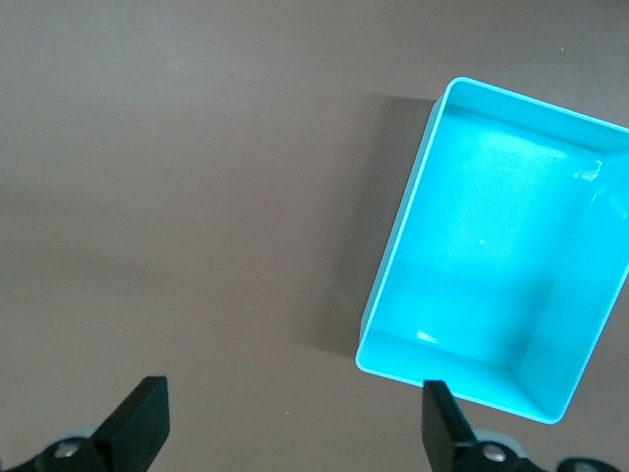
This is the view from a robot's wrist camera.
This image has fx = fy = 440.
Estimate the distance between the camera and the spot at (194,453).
0.618 m.
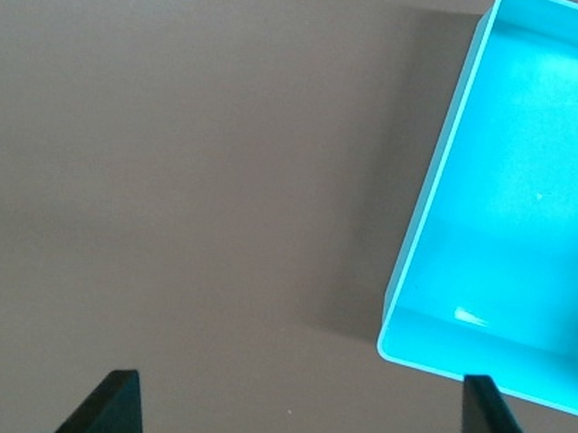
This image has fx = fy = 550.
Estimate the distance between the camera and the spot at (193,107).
0.540 m.
